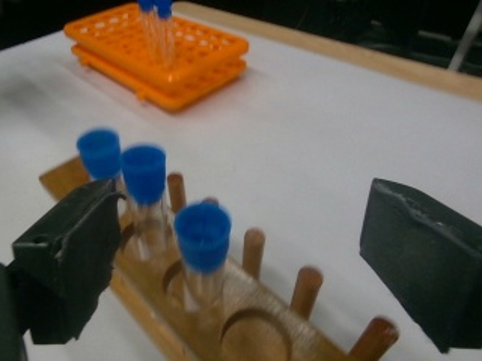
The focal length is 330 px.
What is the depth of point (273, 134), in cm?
32.3
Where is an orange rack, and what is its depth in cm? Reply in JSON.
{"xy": [110, 47], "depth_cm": 39.1}
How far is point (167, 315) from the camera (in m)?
0.12
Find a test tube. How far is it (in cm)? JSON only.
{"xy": [202, 221], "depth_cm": 9.7}
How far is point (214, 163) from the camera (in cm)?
29.9
